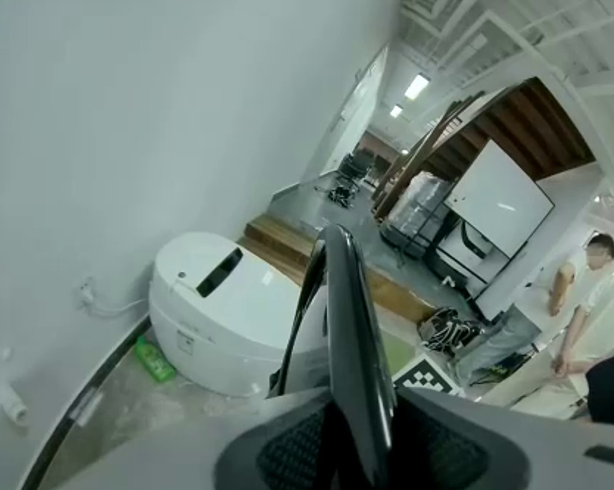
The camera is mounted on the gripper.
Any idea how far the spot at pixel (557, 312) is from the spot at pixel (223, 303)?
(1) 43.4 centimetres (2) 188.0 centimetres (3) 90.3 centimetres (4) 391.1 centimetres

(2) 188.0 centimetres

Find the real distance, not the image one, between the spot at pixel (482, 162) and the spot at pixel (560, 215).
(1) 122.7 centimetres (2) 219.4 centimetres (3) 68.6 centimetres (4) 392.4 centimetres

(1) 122.7 centimetres

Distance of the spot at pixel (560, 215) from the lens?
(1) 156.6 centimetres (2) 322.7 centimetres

(1) 156.6 centimetres

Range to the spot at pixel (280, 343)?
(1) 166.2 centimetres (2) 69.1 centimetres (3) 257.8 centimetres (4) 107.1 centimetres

(2) 69.1 centimetres

